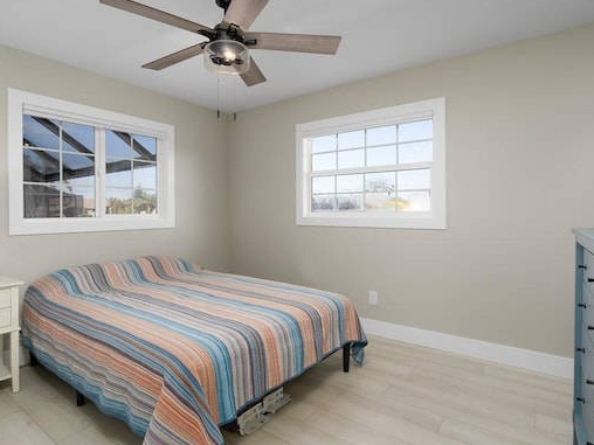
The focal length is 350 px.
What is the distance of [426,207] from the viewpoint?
3272 mm

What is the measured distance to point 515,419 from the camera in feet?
6.95

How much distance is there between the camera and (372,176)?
3.55 meters

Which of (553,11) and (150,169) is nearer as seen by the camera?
(553,11)

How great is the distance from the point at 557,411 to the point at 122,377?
2.46m

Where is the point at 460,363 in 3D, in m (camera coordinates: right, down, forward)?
(1.25, 1.09, 2.86)

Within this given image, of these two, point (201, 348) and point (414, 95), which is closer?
point (201, 348)

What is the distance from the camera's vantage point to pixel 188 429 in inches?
57.9

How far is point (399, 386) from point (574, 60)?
257 centimetres

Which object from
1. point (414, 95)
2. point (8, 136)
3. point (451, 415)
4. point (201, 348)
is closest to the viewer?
point (201, 348)

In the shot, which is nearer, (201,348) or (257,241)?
(201,348)

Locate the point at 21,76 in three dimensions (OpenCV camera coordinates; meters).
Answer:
(-2.16, -1.15, 2.60)

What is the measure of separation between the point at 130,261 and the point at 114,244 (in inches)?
10.9

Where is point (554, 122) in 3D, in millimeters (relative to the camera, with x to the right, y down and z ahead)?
(1841, -725, 2648)

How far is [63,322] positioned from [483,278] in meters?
3.07

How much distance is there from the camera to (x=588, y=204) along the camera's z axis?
256 cm

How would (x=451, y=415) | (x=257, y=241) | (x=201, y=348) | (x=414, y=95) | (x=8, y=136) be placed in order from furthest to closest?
(x=257, y=241), (x=414, y=95), (x=8, y=136), (x=451, y=415), (x=201, y=348)

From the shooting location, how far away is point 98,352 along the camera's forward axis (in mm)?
1844

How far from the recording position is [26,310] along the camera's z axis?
2.53m

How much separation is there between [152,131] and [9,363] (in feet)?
7.69

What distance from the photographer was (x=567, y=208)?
2629mm

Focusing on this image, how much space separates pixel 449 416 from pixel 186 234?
2980mm

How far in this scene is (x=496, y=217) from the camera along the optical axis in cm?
288
